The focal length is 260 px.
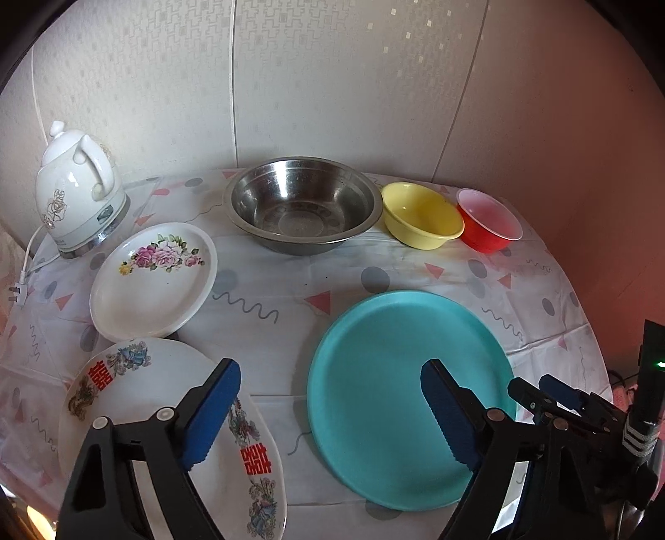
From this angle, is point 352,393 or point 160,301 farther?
point 160,301

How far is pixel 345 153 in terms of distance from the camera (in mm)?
408

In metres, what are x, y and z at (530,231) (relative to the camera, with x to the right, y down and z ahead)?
(0.402, -0.119, 0.389)

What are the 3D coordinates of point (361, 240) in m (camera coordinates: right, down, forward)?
(0.036, -0.059, 0.299)

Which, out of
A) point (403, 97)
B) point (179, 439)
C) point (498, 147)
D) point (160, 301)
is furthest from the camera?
point (498, 147)

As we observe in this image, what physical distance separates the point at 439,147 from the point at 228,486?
23.25 inches

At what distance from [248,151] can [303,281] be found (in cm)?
27.5

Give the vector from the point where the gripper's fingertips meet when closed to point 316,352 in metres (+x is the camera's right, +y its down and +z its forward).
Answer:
(-0.011, 0.015, 0.070)

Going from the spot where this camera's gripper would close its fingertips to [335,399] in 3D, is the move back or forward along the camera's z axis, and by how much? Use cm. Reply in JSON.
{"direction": "forward", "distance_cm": 5.7}

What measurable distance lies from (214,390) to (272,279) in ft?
0.582

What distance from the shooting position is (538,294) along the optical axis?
0.969 ft

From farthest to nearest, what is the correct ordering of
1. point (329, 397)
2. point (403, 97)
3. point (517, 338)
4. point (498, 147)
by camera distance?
point (498, 147)
point (403, 97)
point (517, 338)
point (329, 397)

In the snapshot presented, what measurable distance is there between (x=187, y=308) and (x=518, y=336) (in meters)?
0.360

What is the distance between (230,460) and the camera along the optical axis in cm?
14.0

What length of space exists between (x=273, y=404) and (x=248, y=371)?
3.4cm

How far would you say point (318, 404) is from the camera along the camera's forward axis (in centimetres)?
18.0

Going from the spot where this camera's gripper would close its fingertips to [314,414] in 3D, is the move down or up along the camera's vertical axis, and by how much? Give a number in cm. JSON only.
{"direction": "down", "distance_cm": 5.6}

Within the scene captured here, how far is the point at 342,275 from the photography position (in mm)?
263

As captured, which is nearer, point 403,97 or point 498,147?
point 403,97

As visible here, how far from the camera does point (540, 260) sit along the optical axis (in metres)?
0.339

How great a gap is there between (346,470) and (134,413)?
0.178m

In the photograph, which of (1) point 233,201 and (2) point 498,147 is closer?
(1) point 233,201

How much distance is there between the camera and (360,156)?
1.368ft

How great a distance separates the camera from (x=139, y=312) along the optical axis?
8.08 inches

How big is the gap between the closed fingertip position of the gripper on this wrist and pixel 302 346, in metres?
0.088

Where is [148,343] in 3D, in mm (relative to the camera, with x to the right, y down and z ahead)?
(-141, 41, 158)

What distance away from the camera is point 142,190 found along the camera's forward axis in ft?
1.058
